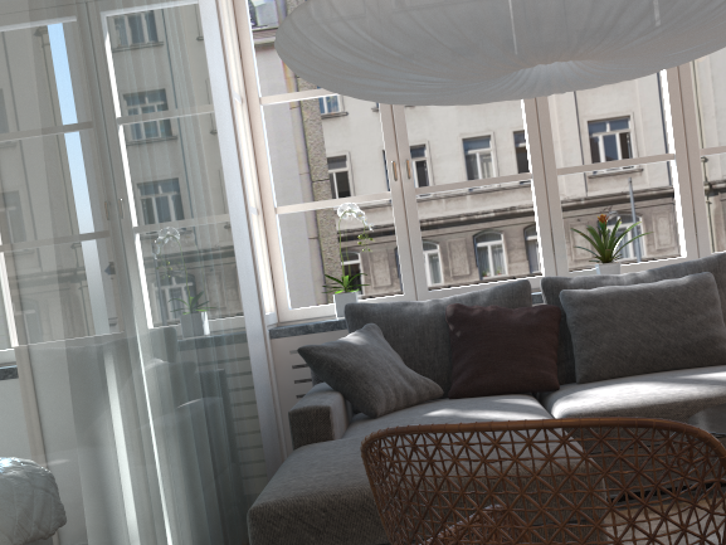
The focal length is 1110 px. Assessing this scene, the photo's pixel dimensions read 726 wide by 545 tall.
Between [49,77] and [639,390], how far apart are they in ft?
8.14

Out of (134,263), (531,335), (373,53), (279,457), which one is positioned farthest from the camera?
(279,457)

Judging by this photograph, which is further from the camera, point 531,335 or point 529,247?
point 529,247

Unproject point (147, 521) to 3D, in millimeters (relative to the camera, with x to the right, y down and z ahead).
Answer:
(-525, 607, 2688)

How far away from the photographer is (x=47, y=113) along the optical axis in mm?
2415

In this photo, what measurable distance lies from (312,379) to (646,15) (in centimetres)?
269

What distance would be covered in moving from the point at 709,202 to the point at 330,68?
53396 mm

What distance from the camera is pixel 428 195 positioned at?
2428 inches

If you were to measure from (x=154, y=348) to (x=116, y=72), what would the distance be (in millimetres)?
744

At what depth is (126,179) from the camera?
2992 mm

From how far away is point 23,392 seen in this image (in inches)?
79.6

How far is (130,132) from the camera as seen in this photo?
3.11 m

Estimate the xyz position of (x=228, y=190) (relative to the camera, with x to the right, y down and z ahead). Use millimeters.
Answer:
(-547, -329, 4597)

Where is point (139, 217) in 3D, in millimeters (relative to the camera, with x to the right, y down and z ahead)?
(-607, -147, 3064)

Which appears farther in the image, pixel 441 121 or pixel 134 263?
pixel 441 121

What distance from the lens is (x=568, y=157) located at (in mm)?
58759

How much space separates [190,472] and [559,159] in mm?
57143

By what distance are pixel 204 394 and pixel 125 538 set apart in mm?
1088

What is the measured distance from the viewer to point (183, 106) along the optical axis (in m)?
3.91

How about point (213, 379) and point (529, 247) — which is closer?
point (213, 379)

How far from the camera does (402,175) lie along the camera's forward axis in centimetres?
544

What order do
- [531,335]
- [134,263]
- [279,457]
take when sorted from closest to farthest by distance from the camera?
1. [134,263]
2. [531,335]
3. [279,457]

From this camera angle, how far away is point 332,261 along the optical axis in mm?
62444
